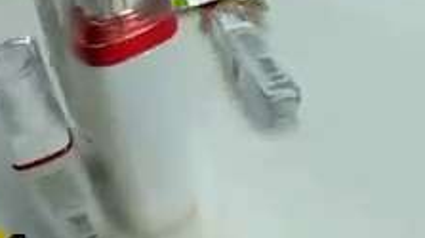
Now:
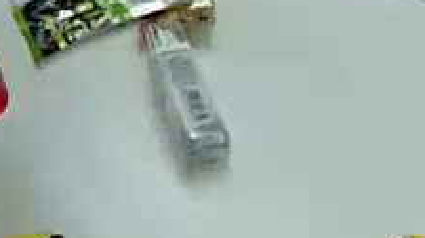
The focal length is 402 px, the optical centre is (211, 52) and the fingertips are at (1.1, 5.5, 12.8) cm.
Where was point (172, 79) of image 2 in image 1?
[244, 50]
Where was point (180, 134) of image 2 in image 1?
[256, 93]
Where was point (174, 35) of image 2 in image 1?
[236, 16]
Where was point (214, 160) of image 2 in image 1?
[287, 114]
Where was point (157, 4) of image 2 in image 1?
out of view
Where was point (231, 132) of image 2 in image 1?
[301, 89]
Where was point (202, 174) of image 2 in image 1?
[277, 125]
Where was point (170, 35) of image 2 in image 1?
[233, 17]
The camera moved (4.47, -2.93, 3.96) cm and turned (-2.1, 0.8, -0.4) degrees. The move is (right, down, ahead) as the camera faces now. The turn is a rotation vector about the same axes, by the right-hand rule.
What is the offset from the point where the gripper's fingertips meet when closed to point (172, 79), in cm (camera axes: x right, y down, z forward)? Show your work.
Same point in image 1: (244, 50)
Lens distortion: small
Corrected for the turn = (244, 50) rotated by (2.1, -0.8, 0.4) degrees = (238, 35)
Shift in x = 238 - 172 = 66 px
Pixels from centre = 238 - 211 = 27 px
Depth = (focal length * move right - pixels from centre * move ahead) / shift = (402 * 4.47 - 27 * 3.96) / 66 = (1796.94 - 106.92) / 66 = 1690.02 / 66 = 25.6 cm
Right of the camera = (x - centre x) * depth / focal length = (172 - 211) * 25.6 / 402 = -2.5 cm
Down from the camera = (y - centre y) * depth / focal length = (79 - 52) * 25.6 / 402 = 1.7 cm
Offset = (right, down, depth) - fingertips = (-2.5, 1.7, 25.6) - (1.1, 5.5, 12.8) = (-3.6, -3.8, 12.8) cm
Would closing now pinch that exact spot? no
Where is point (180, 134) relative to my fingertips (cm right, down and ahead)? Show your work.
Same point in image 1: (256, 93)
Lens distortion: small
Corrected for the turn = (256, 93) rotated by (2.1, -0.8, 0.4) degrees = (250, 78)
Shift in x = 250 - 180 = 70 px
Pixels from centre = 250 - 211 = 39 px
Depth = (focal length * move right - pixels from centre * move ahead) / shift = (402 * 4.47 - 39 * 3.96) / 70 = (1796.94 - 154.44) / 70 = 1642.5 / 70 = 23.5 cm
Right of the camera = (x - centre x) * depth / focal length = (180 - 211) * 23.5 / 402 = -1.8 cm
Down from the camera = (y - centre y) * depth / focal length = (134 - 52) * 23.5 / 402 = 4.8 cm
Offset = (right, down, depth) - fingertips = (-1.8, 4.8, 23.5) - (1.1, 5.5, 12.8) = (-2.9, -0.7, 10.7) cm
Would closing now pinch that exact spot? no
